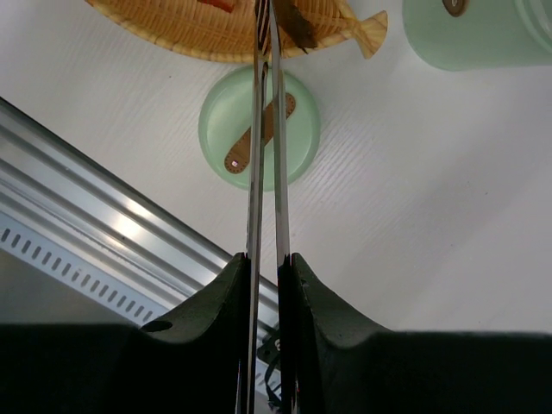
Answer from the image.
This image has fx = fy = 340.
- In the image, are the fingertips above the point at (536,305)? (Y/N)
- Y
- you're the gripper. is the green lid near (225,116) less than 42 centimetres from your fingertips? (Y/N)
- Y
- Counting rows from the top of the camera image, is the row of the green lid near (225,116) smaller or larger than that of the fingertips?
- smaller
